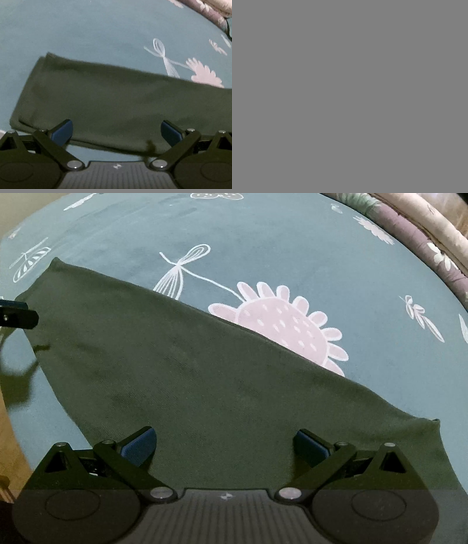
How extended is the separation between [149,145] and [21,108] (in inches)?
6.26

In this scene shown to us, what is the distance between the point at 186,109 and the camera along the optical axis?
0.711 ft

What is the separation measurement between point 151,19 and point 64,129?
0.391m

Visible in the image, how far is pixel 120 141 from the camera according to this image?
0.161 meters

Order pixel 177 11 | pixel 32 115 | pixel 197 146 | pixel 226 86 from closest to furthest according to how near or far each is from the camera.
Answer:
pixel 197 146
pixel 32 115
pixel 226 86
pixel 177 11

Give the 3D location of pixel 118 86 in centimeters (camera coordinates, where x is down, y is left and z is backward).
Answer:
(-1.2, -0.4, -20.0)

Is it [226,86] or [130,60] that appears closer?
[130,60]

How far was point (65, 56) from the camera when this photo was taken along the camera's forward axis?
206 mm

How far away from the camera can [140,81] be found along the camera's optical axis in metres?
0.216

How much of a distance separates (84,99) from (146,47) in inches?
7.09

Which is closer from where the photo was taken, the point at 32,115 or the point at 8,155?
the point at 8,155

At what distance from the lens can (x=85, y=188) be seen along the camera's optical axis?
0.155 ft

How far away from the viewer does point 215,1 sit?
26.48 inches

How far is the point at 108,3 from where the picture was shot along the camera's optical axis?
35.9 cm

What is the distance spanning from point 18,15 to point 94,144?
30.0 cm

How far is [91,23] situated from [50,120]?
21.7cm

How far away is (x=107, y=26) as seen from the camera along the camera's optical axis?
0.933ft

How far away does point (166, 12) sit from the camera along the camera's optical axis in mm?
479

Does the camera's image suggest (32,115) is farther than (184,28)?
No

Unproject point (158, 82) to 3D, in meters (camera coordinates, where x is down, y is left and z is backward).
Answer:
(-0.019, -0.068, -0.228)

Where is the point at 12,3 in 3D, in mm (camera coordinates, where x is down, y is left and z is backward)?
(-228, 268, -244)

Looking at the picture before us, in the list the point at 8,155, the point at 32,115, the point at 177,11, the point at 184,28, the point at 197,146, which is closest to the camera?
the point at 8,155

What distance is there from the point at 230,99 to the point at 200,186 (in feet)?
1.156
